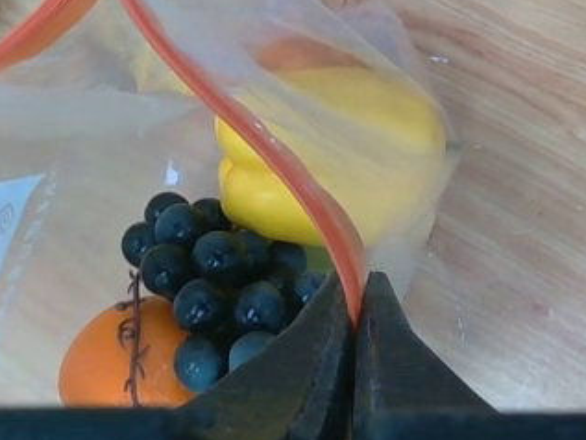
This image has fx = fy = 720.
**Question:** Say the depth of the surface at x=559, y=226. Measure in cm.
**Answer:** roughly 36.2 centimeters

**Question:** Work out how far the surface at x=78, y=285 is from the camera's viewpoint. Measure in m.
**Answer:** roughly 0.414 meters

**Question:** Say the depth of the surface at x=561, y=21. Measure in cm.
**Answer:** roughly 36.6 centimeters

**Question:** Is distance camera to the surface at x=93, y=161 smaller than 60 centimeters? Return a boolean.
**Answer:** true

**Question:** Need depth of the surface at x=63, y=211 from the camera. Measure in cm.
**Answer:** roughly 41.9 centimeters

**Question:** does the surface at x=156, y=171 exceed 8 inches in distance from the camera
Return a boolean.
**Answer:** true

